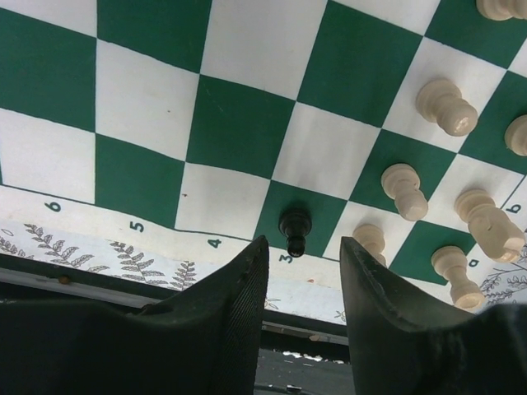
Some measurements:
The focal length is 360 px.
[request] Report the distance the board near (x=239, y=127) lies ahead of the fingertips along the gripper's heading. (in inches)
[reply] about 1.3 in
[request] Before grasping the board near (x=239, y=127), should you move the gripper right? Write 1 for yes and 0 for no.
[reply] 0
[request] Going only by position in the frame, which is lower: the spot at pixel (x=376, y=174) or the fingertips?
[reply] the fingertips
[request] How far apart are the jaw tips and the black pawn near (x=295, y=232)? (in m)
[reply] about 0.015 m
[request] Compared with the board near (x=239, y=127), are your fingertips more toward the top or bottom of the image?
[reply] bottom
